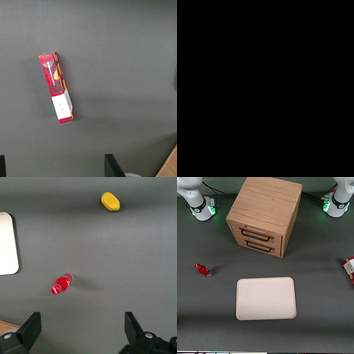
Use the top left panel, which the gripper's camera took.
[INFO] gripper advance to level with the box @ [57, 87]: 33.8 cm
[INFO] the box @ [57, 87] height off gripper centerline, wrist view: Up 3.6 cm
